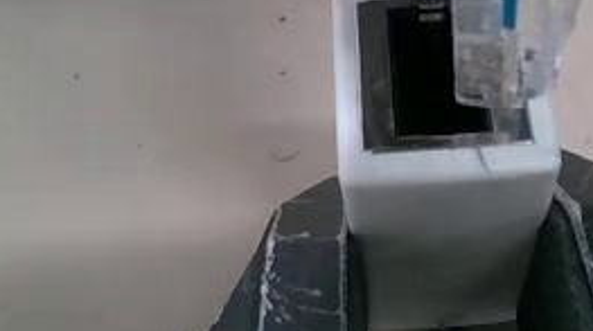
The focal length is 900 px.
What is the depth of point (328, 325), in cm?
6.8
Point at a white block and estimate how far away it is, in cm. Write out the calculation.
Position in the image: (440, 210)
Edge pixels: (338, 156), (559, 146)
Apparent span = √((559 - 338)² + (156 - 146)²) = 221 px
Real span ≈ 1.8 cm
Depth = focal length · real span / apparent span = 900 · 1.8 / 221 = 7.3 cm
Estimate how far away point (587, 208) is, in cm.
7.6
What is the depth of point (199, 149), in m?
0.11
